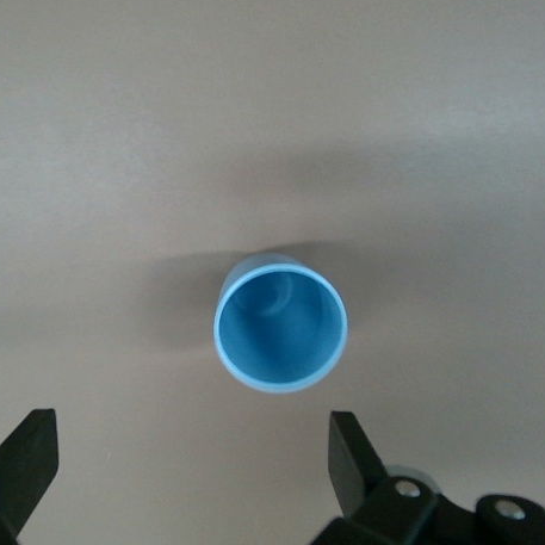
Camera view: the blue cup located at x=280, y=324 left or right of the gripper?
right
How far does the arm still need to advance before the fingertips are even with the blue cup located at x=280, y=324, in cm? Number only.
18.8
